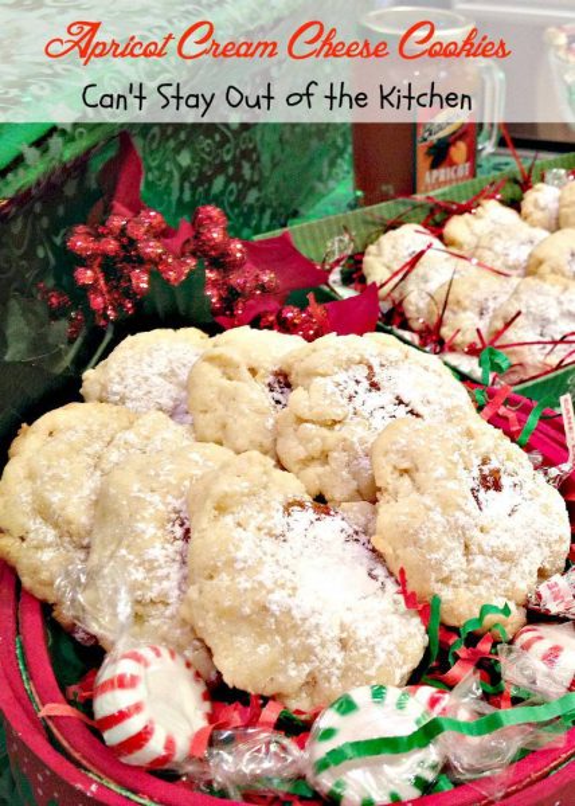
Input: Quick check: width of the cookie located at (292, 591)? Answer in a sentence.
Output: The breadth of the cookie located at (292, 591) is about 5.6 centimetres.
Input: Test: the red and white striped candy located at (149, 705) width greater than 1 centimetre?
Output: Yep.
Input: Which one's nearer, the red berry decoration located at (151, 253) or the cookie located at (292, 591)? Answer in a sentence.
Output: Comparing the red berry decoration located at (151, 253) with the cookie located at (292, 591), the nearer to the camera is the cookie.
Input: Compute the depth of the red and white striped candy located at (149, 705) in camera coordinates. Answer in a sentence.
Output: The red and white striped candy located at (149, 705) is at a depth of 26.4 centimetres.
